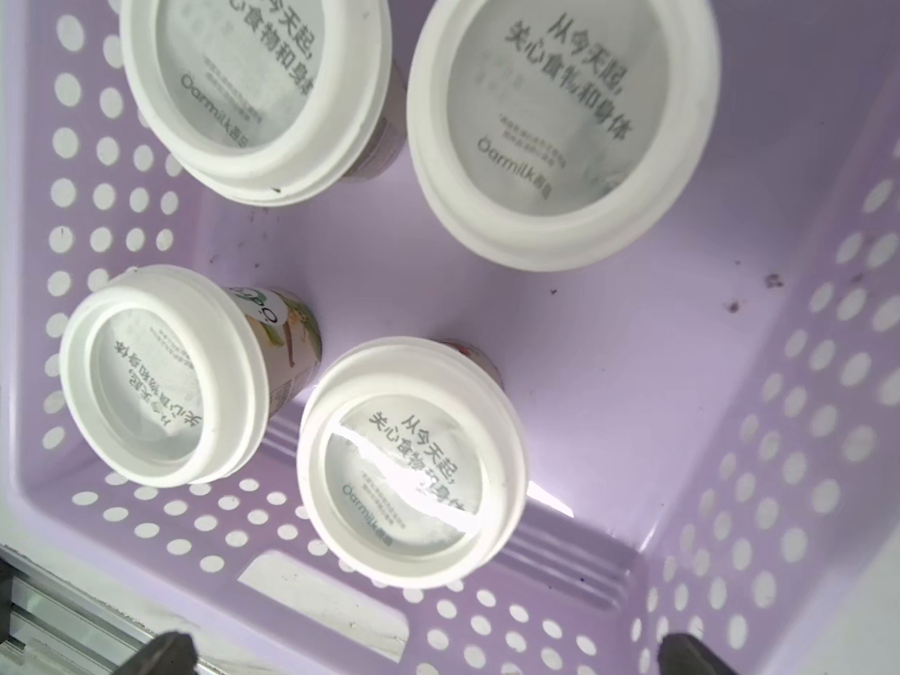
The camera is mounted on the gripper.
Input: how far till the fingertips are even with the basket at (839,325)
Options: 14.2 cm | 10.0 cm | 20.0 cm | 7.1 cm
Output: 7.1 cm
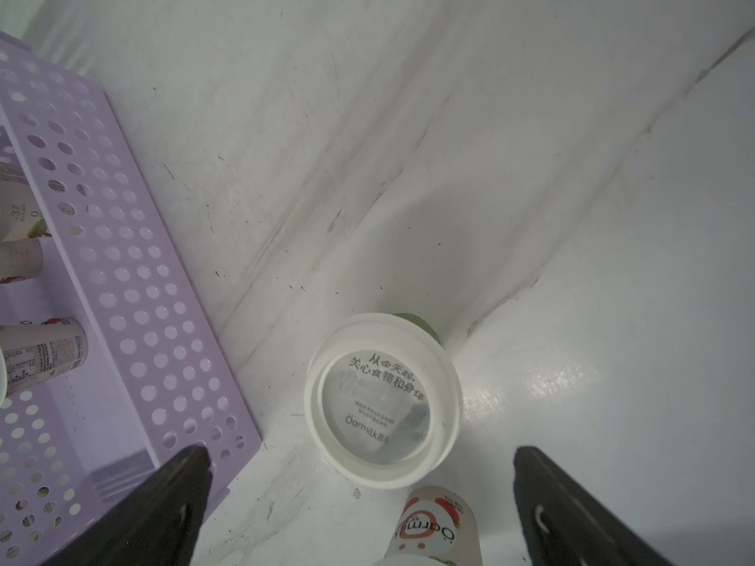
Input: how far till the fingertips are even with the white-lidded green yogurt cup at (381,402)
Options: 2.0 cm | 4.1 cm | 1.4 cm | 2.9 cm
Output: 4.1 cm
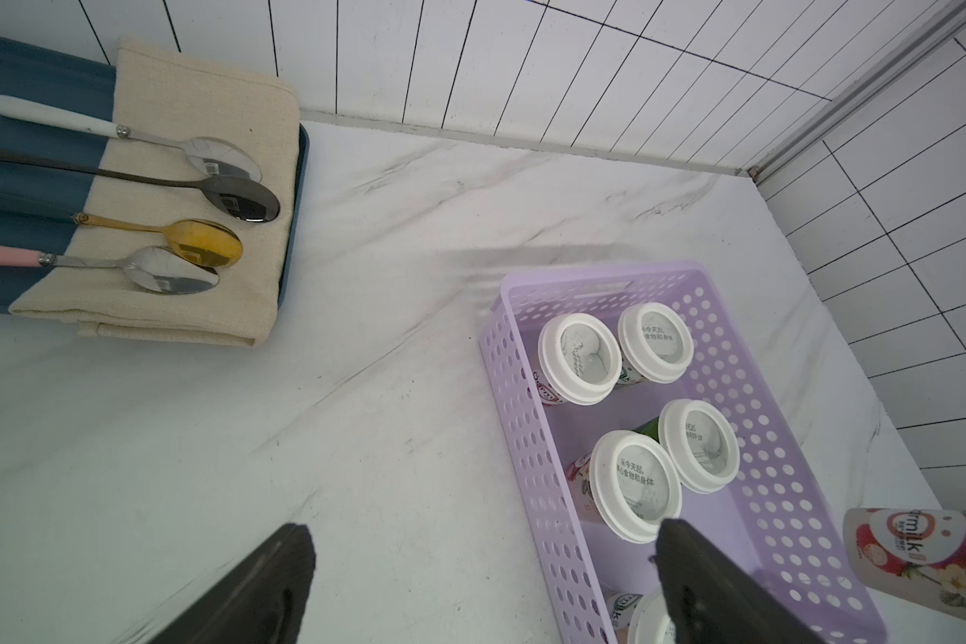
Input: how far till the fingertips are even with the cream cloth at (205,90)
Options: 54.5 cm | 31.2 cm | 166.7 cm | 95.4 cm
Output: 31.2 cm
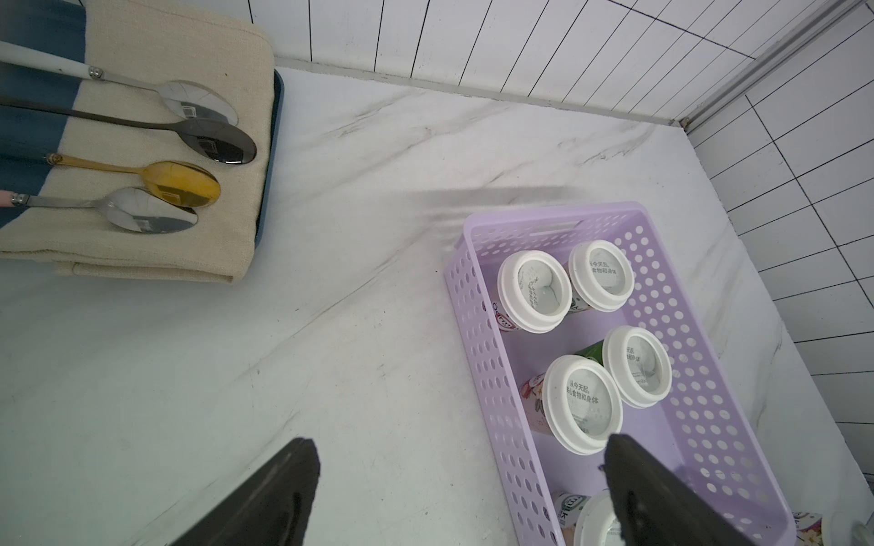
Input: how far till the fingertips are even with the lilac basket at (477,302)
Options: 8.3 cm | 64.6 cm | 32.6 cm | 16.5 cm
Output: 16.5 cm
